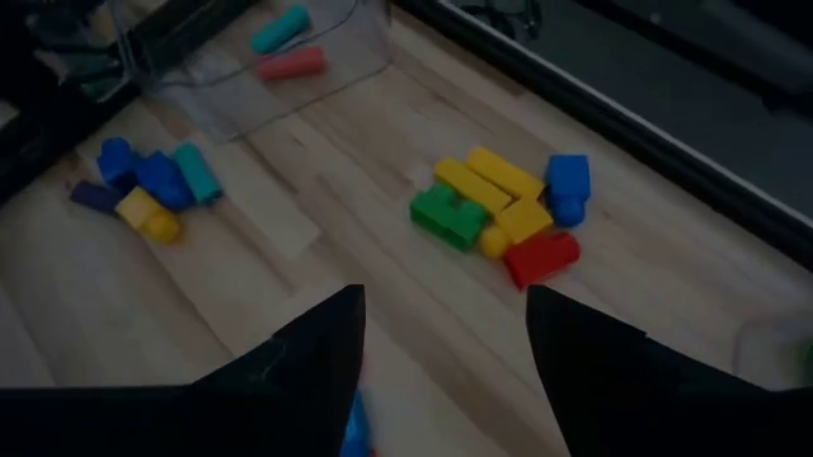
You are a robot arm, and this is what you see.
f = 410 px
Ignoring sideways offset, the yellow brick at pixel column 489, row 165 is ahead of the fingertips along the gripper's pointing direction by 11.4 inches.
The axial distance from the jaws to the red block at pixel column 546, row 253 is 8.4 inches.
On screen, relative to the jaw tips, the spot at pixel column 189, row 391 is lower.
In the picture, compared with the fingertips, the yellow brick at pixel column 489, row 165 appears higher.
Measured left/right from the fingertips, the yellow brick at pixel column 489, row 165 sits 2.5 inches right.
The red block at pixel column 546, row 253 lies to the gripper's right.
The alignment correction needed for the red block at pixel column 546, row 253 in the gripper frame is 3.9 inches right and 3.1 inches down.
